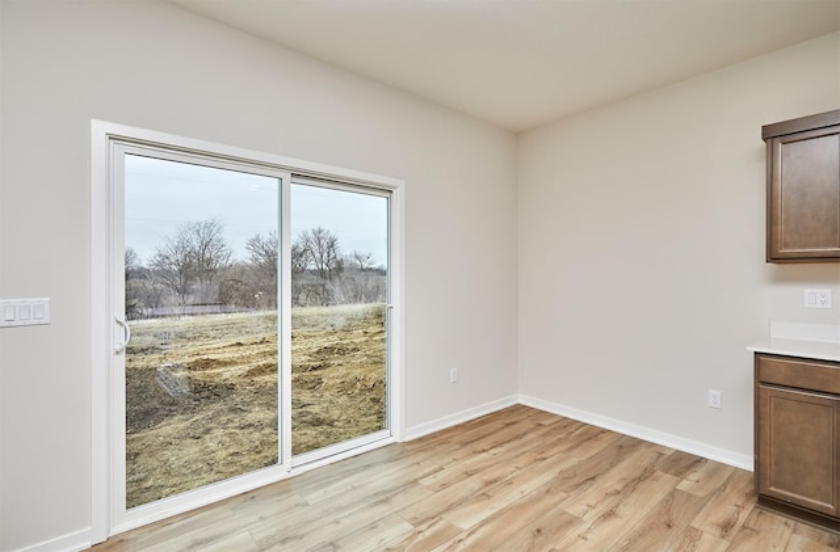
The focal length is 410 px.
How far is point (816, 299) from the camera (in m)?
2.488
